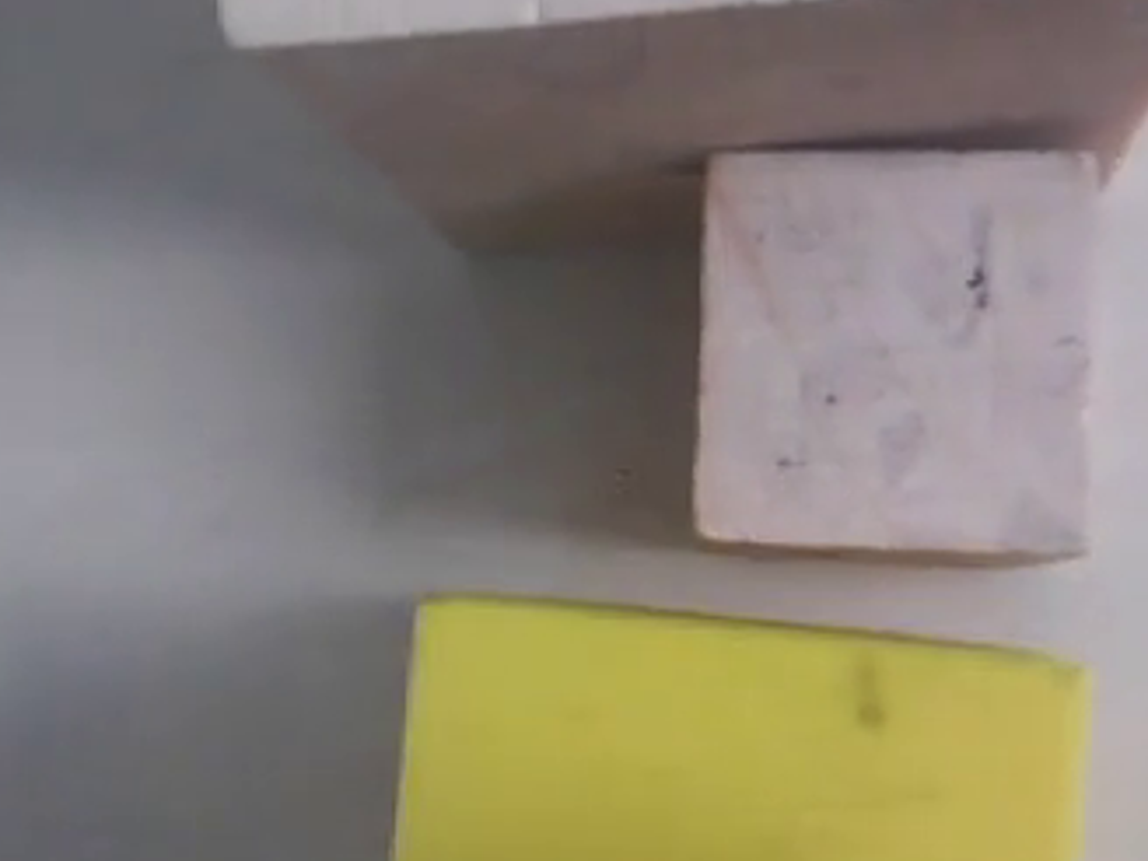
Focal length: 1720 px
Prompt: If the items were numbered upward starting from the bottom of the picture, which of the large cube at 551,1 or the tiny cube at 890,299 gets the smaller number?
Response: The tiny cube

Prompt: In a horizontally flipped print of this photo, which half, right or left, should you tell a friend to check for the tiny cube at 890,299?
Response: Left

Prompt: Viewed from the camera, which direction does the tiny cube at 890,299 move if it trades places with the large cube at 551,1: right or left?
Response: Left

